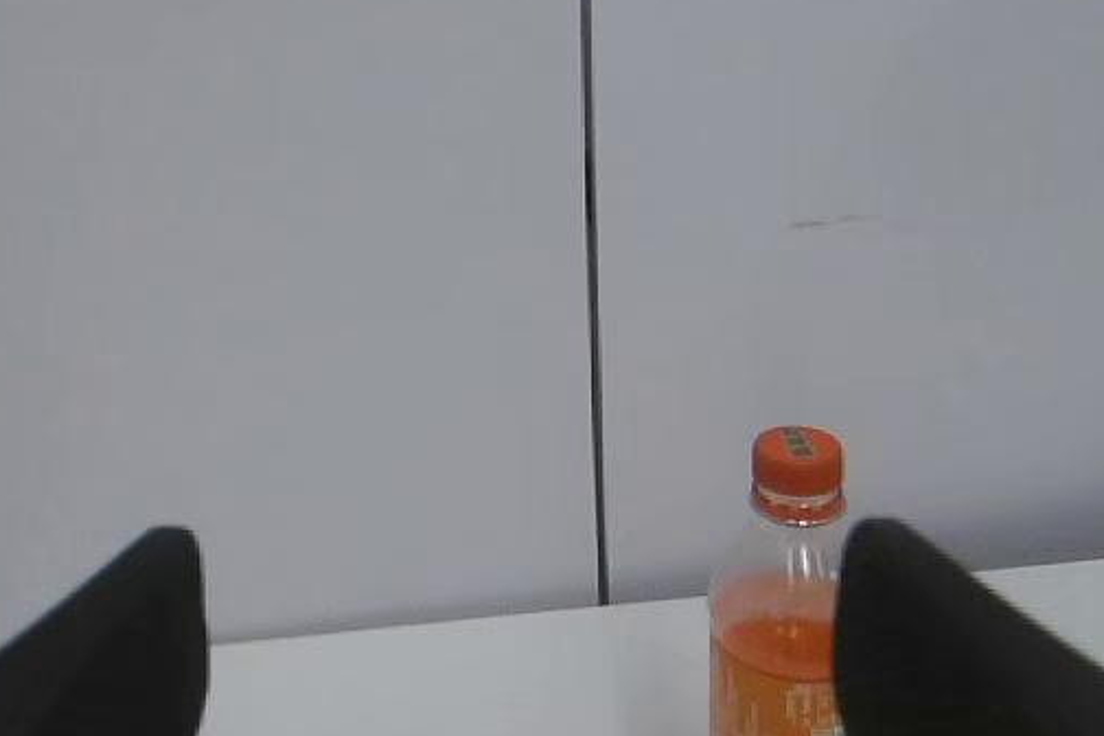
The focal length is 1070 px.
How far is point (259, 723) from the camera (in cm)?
59.2
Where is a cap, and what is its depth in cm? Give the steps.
Pixel: (796, 461)
Edges: (754, 462), (842, 462)
Span in pixels = 842 - 754 = 88 px
Physical span ≈ 2.8 cm
Distance = focal length × physical span / span in pixels = 1070 × 2.8 / 88 = 34.0 cm
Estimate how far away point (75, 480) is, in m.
0.645
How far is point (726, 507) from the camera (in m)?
0.687
